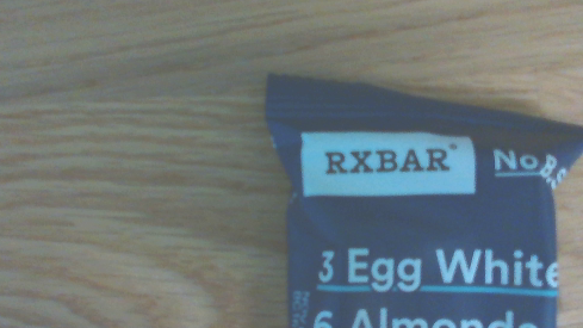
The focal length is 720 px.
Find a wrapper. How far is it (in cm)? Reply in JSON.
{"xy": [423, 297], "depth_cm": 13.9}
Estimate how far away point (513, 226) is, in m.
0.140
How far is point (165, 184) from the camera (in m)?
0.151
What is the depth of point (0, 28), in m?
0.150
